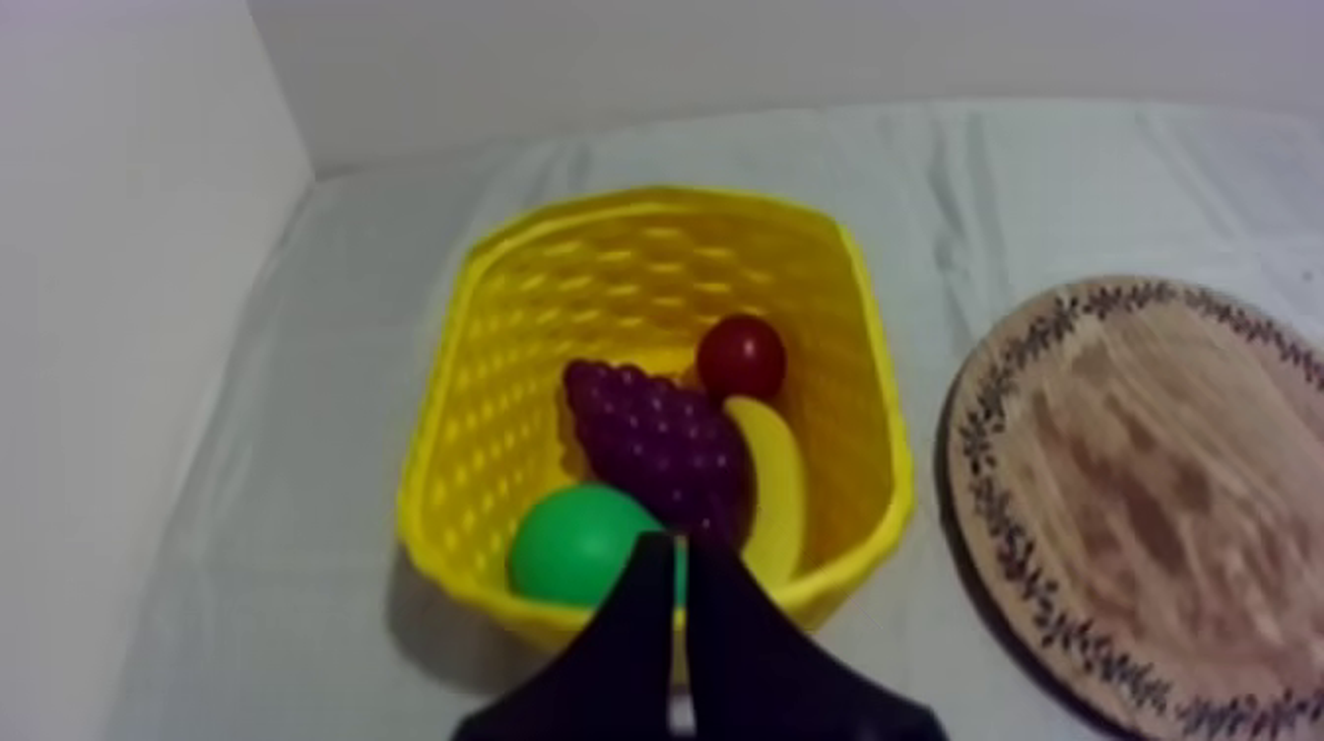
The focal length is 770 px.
The small red fruit has a width of 45 millimeters.
Ranking the small red fruit and the banana by depth, the farther comes out as the small red fruit.
